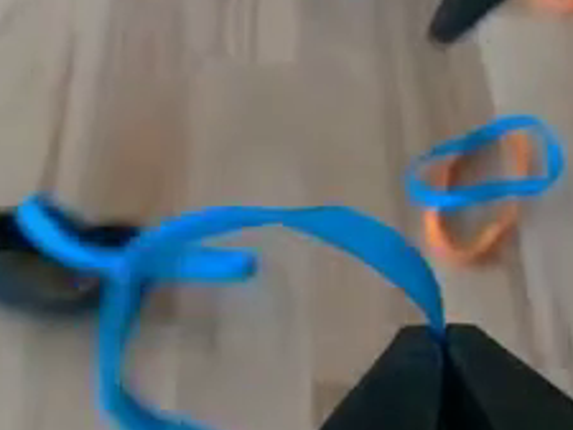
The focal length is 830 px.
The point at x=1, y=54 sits 320 mm from the camera.
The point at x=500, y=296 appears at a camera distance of 306 mm.
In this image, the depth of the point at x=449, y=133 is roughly 345 mm.
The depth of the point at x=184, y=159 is 311 mm.
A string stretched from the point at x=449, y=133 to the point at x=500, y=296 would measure 77 mm.
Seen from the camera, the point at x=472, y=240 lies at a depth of 316 mm.
